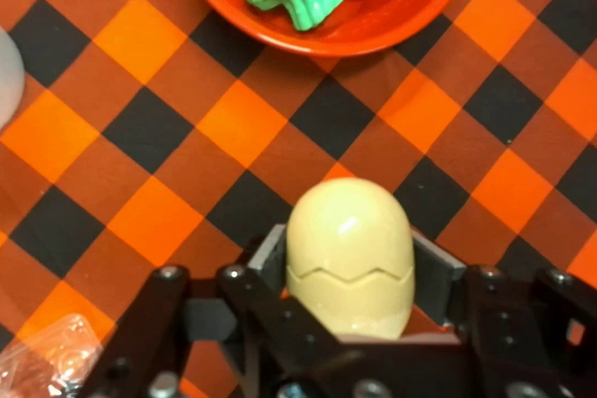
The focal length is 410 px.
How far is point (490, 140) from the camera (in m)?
0.268
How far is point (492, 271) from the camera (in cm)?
12.7
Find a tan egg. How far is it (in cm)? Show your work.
Position in the image: (350, 241)
Edges: (350, 178), (350, 334)
Size in the image = 334 - 178 = 156 px
Real size ≈ 5.5 cm
Depth = focal length · real size / size in the image = 410 · 5.5 / 156 = 14.5 cm
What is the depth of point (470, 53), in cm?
27.0
